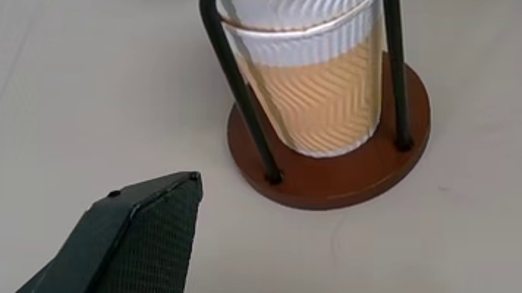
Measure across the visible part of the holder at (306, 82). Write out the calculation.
True size ≈ 7.0 cm
Edge pixels: (234, 101), (404, 59)
Apparent size = √((404 - 234)² + (101 - 59)²) = 175 px
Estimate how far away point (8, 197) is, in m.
0.31
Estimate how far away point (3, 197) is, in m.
0.31
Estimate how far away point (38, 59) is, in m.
0.37
